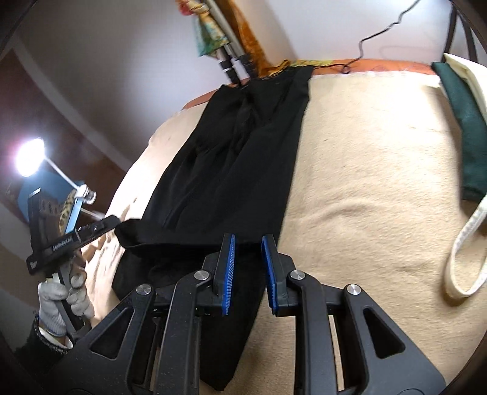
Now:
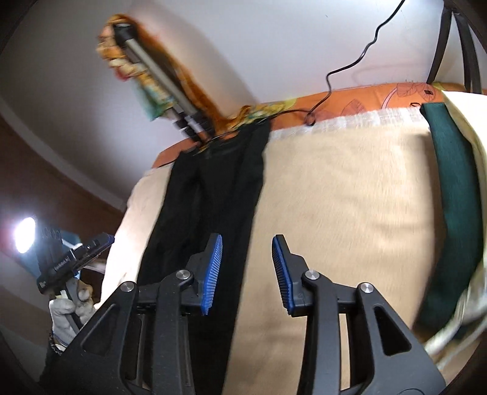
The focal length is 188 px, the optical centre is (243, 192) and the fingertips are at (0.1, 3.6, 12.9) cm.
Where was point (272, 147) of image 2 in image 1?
[314, 86]
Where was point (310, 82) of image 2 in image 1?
[344, 49]
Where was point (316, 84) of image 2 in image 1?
[348, 52]
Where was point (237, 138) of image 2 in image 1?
[280, 77]
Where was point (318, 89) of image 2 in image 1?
[350, 56]
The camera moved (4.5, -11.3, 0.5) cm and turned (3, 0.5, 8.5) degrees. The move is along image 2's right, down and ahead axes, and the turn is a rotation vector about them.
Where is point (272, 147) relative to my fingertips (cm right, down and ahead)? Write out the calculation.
Match in image 1: (314, 86)
Lens distortion: too large to triangulate
Depth by eye ≈ 24.8 cm
Right of the camera ≈ 3.9 cm
Down from the camera ≈ -6.1 cm
Offset = (right, down, depth) − fingertips = (3.9, -6.1, 24.8) − (0.1, 3.6, 12.9) = (3.8, -9.7, 11.9) cm
If I closed now, would that point be between the fingertips? no
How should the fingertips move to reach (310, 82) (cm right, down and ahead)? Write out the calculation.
Match in image 1: (344, 49)
Lens distortion: too large to triangulate
Depth by eye ≈ 24.9 cm
Right of the camera ≈ 10.6 cm
Down from the camera ≈ -17.6 cm
Offset = (right, down, depth) − fingertips = (10.6, -17.6, 24.9) − (0.1, 3.6, 12.9) = (10.5, -21.2, 12.0) cm
If I closed now, would that point be between the fingertips? no
